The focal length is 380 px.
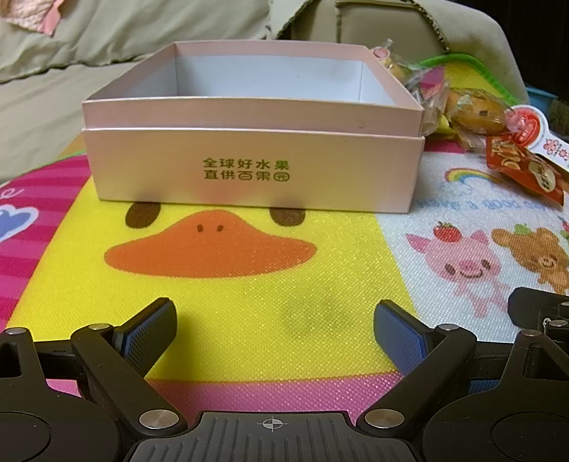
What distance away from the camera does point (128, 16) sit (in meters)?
0.876

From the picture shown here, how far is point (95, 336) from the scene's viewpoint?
91 mm

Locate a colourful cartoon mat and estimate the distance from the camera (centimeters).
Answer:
(250,338), 15.8 centimeters

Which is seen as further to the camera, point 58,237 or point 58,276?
point 58,237

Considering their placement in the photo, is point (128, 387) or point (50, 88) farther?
point (50, 88)

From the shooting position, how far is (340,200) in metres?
0.228

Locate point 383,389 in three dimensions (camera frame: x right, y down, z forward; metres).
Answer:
(0.039, 0.063, 0.139)

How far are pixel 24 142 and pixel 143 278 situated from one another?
1.725 feet

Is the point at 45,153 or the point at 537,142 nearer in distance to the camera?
the point at 537,142

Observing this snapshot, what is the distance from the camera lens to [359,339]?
0.523 ft

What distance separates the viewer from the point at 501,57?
0.446m

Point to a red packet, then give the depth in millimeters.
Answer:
(526,171), 260 millimeters

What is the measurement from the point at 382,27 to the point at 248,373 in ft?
1.474

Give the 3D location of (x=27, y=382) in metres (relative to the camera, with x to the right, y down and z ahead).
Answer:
(-0.053, 0.032, 0.062)

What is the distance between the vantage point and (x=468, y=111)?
0.308 m

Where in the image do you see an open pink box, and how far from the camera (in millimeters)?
[254,163], 213 millimeters

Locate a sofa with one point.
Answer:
[13, 83]

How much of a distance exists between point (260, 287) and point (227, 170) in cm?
7.4

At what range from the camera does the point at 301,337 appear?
16.0 centimetres

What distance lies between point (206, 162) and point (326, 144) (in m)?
0.069

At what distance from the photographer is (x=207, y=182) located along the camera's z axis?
0.728ft
